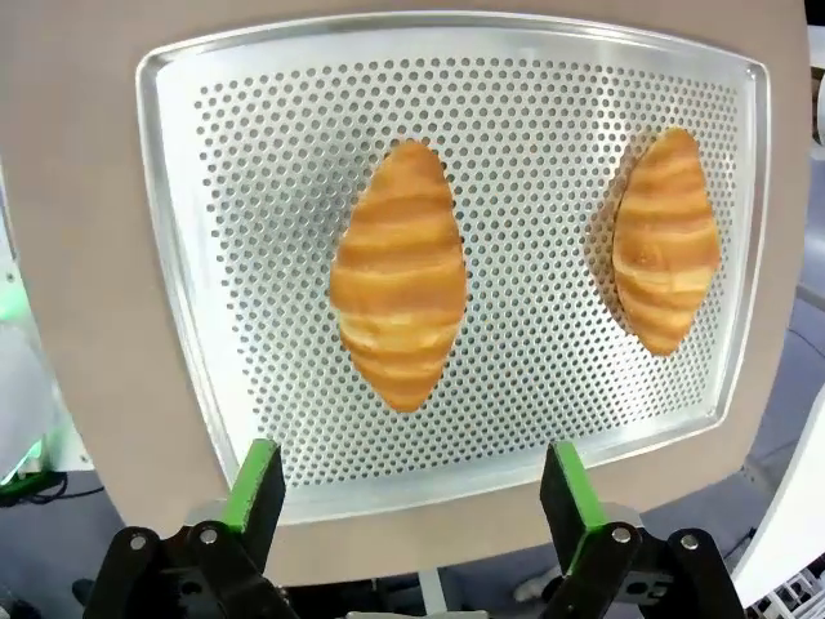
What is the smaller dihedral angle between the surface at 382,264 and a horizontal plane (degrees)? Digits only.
29
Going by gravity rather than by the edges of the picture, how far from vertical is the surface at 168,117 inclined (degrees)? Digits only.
86
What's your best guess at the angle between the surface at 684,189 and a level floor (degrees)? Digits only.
28
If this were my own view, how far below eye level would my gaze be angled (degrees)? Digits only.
67
